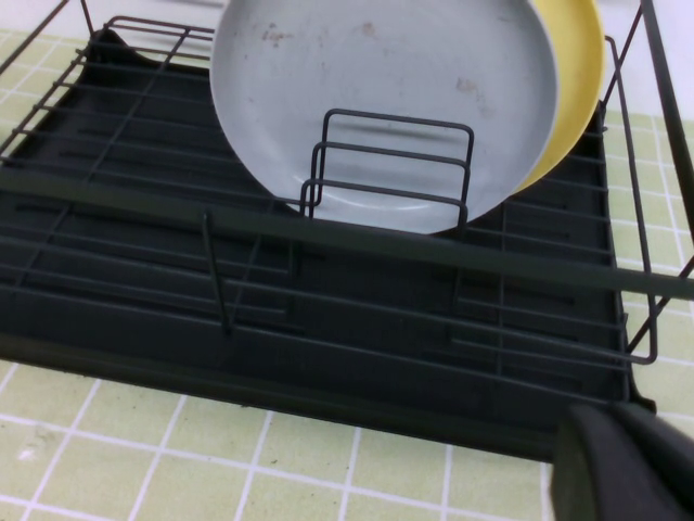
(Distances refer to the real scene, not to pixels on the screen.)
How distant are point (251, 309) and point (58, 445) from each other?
0.119 meters

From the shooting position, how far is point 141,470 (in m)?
0.316

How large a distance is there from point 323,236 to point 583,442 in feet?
0.566

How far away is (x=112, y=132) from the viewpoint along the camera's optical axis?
464 millimetres

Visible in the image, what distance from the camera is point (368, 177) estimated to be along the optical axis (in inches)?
15.61

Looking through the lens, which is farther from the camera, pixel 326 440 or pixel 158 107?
pixel 158 107

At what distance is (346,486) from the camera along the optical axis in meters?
0.317

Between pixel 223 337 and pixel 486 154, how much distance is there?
179mm

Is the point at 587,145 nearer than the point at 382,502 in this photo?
No

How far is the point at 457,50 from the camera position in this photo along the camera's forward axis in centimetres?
33.8

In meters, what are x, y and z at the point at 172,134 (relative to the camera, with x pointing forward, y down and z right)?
(0.469, -0.100, -0.122)

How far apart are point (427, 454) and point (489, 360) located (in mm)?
64

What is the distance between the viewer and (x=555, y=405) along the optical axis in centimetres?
34.4

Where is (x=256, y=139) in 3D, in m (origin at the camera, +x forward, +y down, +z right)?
(0.385, -0.079, -0.052)

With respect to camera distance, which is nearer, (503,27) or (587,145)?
(503,27)

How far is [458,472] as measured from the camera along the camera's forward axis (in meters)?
0.326

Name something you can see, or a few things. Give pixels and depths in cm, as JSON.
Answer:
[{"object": "rack", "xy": [324, 326], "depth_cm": 37.0}]

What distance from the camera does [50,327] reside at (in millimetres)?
358
